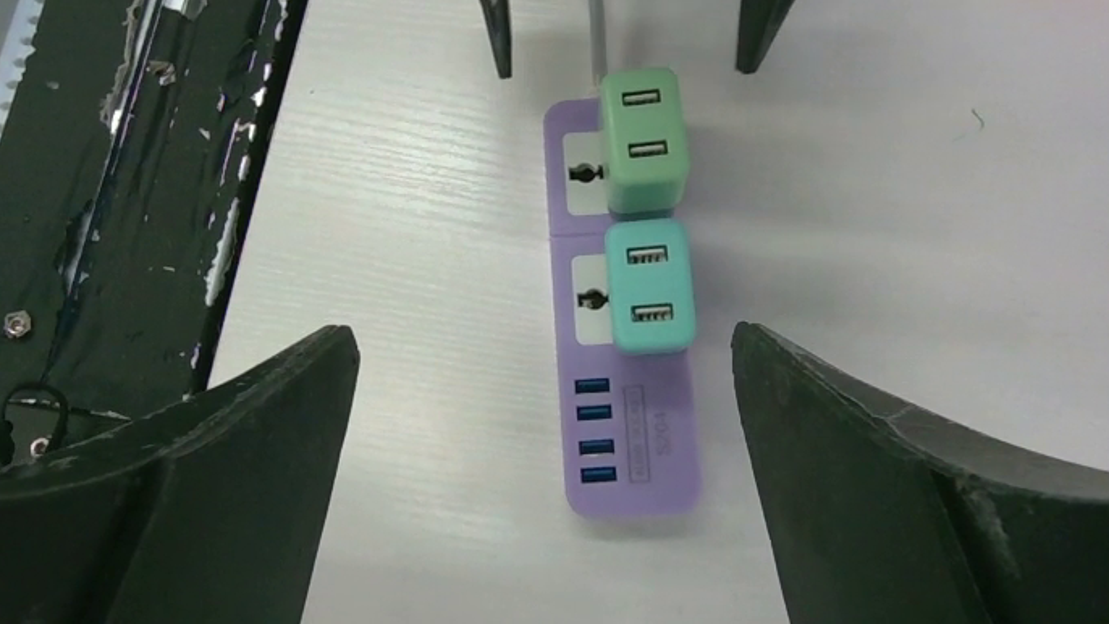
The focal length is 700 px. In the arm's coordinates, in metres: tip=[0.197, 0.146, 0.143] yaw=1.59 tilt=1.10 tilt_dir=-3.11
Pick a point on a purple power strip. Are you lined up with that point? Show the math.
Purple power strip: pixel (634, 474)
Where the gripper would land if lowered straight down: (546, 371)
Offset right in the picture ≈ 0.032 m
Offset up in the picture ≈ -0.038 m
Picture right, in the arm's axes = (cos(yaw), sin(yaw)) = (cos(1.59), sin(1.59)) = (-0.019, 1.000)
Picture up, in the arm's axes = (-sin(yaw), cos(yaw)) = (-1.000, -0.019)
Move = offset right × picture right + offset up × picture up = 0.032 × (-0.019, 1.000) + (-0.038) × (-1.000, -0.019) = (0.037, 0.033) m
New position = tip + move = (0.197, 0.146) + (0.037, 0.033) = (0.234, 0.179) m
Length of the move = √(0.037² + 0.033²) = 0.050 m
Lined up (within 0.02 m)? 0.050 ≥ 0.02, so no
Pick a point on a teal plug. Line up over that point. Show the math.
Teal plug: pixel (644, 243)
Where the gripper would land if lowered straight down: (546, 371)
Offset right in the picture ≈ 0.031 m
Offset up in the picture ≈ 0.035 m
Picture right, in the arm's axes = (cos(yaw), sin(yaw)) = (cos(1.59), sin(1.59)) = (-0.019, 1.000)
Picture up, in the arm's axes = (-sin(yaw), cos(yaw)) = (-1.000, -0.019)
Move = offset right × picture right + offset up × picture up = 0.031 × (-0.019, 1.000) + 0.035 × (-1.000, -0.019) = (-0.036, 0.030) m
New position = tip + move = (0.197, 0.146) + (-0.036, 0.030) = (0.161, 0.176) m
Length of the move = √((-0.036)² + 0.030²) = 0.047 m
Already lined up (within 0.02 m)? 0.047 ≥ 0.02, so no
